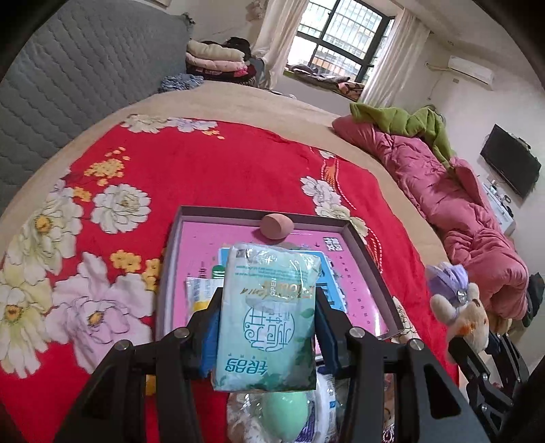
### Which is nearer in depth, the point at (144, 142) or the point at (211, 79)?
the point at (144, 142)

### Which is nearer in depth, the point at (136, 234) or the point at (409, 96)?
the point at (136, 234)

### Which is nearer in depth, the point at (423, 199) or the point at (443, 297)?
the point at (443, 297)

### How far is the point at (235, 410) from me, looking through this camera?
147 mm

